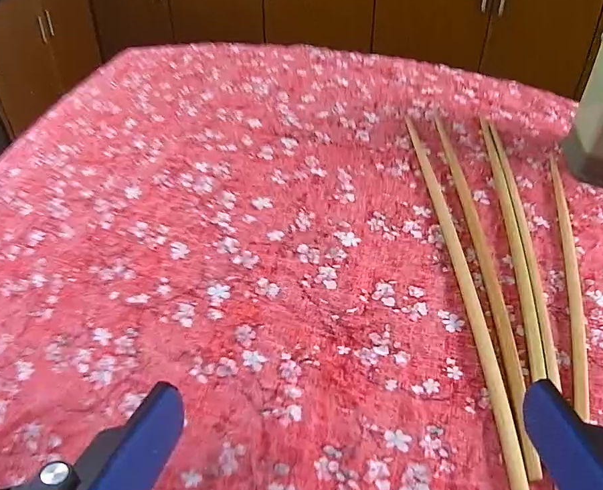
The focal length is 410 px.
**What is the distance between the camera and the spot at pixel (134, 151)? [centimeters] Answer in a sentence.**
From the viewpoint of this photo, the spot at pixel (134, 151) is 28.2 centimeters away.

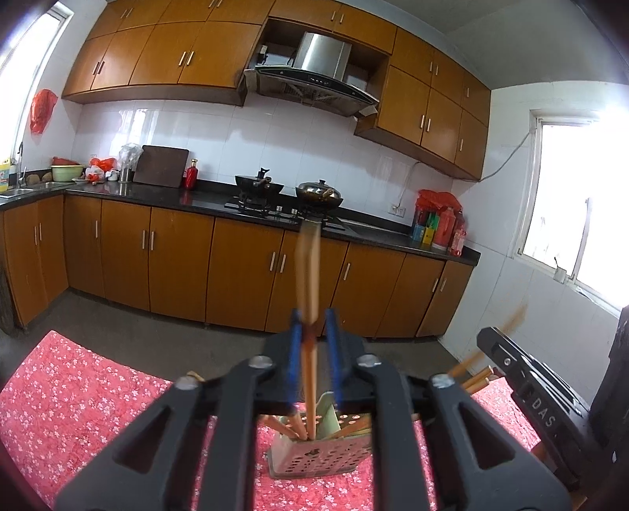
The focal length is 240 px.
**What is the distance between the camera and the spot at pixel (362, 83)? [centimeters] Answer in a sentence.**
From the viewpoint of this photo, the spot at pixel (362, 83) is 155.7 centimeters away.

